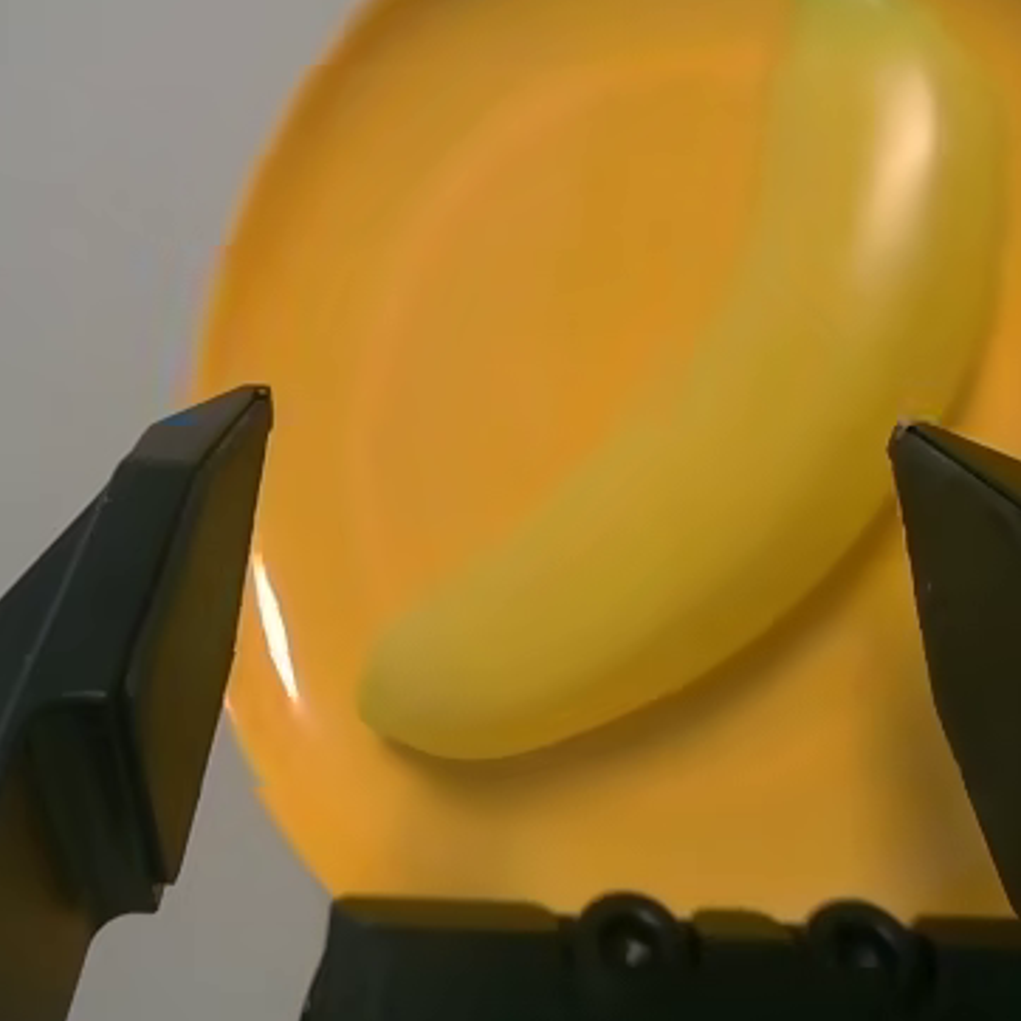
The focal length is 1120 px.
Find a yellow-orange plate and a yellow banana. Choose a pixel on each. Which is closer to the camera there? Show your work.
Yellow-orange plate: pixel (432, 212), depth: about 21.3 cm
Yellow banana: pixel (743, 410), depth: about 16.1 cm
Comparison: 16.1 < 21.3
Closer to the camera: yellow banana
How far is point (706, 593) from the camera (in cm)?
16.1
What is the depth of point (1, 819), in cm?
7.2
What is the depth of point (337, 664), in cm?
20.9
